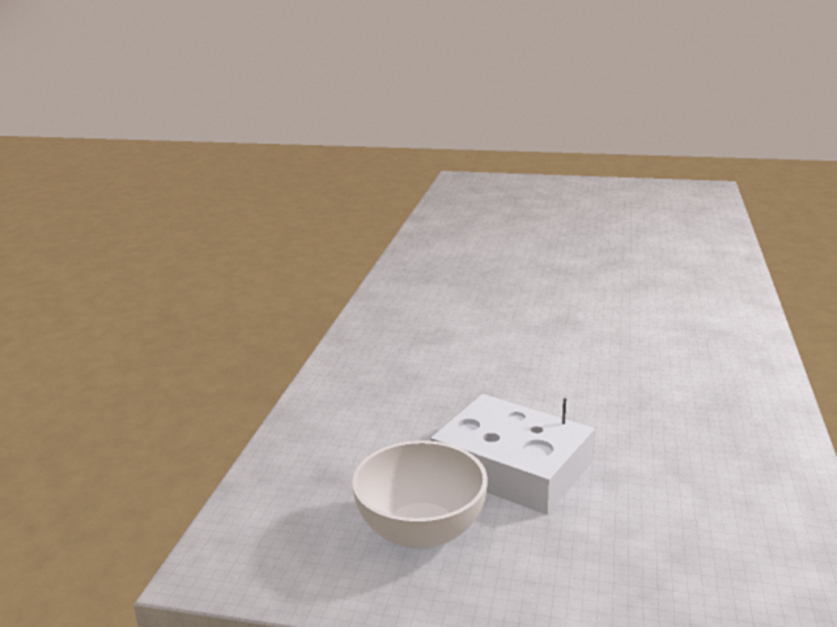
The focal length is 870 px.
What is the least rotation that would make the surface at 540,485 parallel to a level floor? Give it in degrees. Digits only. 89
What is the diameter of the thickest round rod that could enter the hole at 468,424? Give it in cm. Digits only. 2.6
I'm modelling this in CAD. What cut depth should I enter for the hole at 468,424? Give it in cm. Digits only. 0.8
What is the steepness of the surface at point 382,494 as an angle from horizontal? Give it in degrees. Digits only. 53
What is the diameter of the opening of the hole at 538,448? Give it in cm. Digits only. 3.4
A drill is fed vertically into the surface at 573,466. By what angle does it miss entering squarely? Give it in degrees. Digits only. 90
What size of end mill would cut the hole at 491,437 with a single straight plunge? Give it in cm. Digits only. 2.0
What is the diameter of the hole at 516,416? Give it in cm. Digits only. 2.1
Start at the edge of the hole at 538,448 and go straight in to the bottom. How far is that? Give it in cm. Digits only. 0.7
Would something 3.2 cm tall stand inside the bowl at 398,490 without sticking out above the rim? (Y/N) Y.
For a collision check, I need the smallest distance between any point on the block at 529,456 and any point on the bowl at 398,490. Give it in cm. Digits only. 2.3
